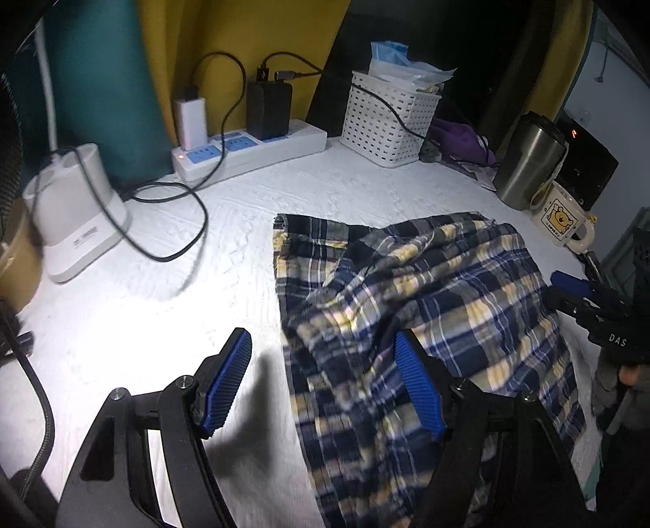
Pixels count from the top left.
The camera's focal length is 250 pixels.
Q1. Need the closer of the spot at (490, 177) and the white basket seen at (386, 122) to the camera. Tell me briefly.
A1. That would be the white basket seen at (386, 122).

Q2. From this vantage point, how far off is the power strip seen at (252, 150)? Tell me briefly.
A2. Estimated at 0.236 meters.

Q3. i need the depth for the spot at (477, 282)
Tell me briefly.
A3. It's roughly 0.146 meters from the lens.

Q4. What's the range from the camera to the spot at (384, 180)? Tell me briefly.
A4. Roughly 0.281 meters from the viewpoint.

